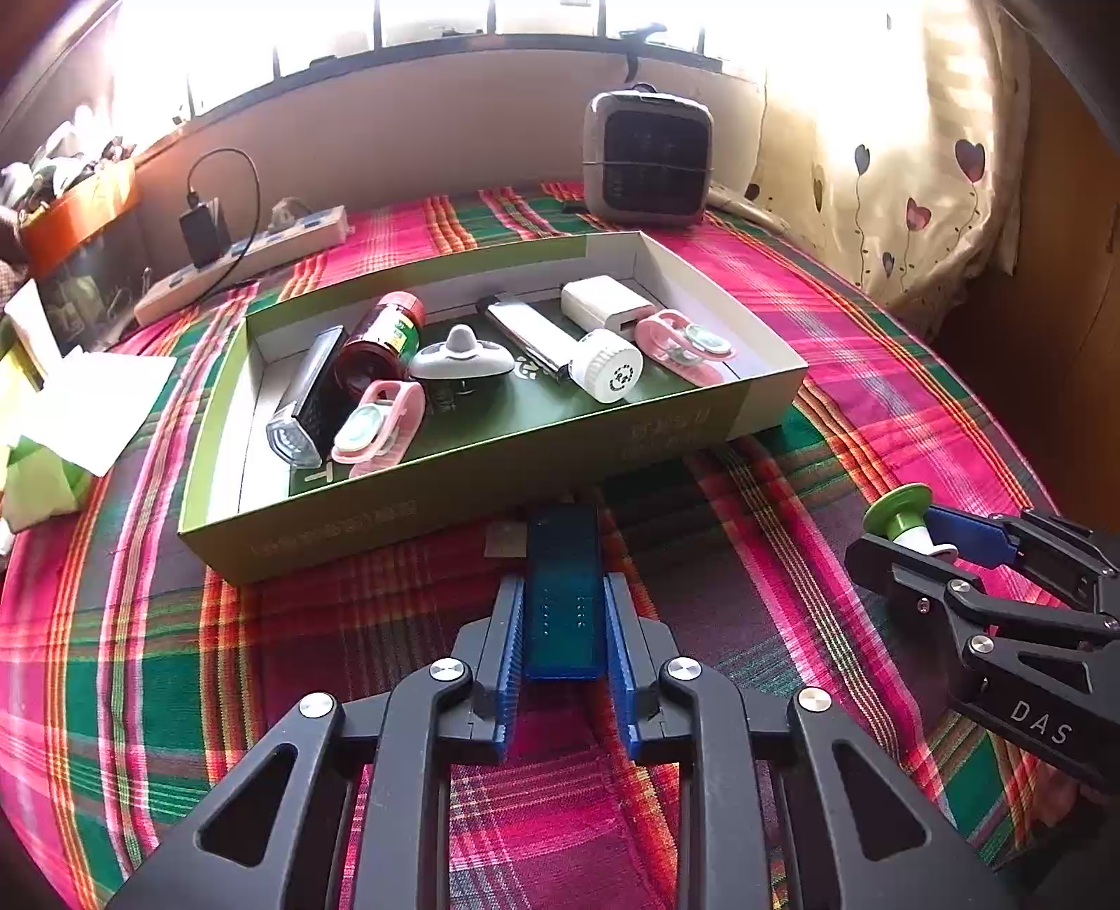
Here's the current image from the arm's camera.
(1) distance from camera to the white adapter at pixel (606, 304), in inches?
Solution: Roughly 7.7 in.
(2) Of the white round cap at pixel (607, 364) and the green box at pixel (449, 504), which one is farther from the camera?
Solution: The white round cap.
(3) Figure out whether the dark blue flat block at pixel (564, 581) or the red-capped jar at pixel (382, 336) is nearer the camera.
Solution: The dark blue flat block.
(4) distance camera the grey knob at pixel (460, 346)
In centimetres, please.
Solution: Roughly 16.9 cm.
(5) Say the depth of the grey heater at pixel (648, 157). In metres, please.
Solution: Roughly 0.294 m.
